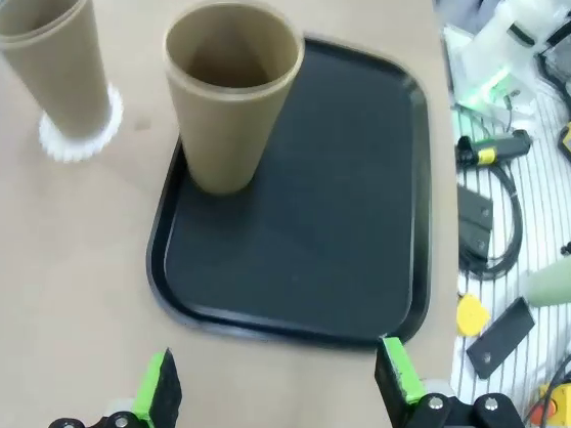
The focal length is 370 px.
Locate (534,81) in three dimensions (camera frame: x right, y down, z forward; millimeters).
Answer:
(513, -279, 611)

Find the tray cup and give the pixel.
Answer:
[228,93]

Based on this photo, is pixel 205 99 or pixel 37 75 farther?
pixel 37 75

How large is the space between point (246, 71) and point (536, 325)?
612 mm

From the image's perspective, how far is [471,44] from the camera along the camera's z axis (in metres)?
0.633

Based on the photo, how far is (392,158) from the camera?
0.392 m

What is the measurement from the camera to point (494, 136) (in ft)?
1.932

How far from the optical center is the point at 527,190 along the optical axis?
0.620 m

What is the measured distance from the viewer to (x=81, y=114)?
0.294 meters

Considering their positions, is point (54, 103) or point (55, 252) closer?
point (54, 103)

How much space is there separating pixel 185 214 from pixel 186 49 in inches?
5.92

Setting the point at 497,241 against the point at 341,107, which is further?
the point at 497,241

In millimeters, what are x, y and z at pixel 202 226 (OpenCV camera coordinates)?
(-75, 11, 328)

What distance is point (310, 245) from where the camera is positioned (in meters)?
0.341

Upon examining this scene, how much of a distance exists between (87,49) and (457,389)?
0.605 m

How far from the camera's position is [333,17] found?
0.456 m

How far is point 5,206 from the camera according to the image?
298 mm

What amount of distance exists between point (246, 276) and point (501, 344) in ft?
1.411
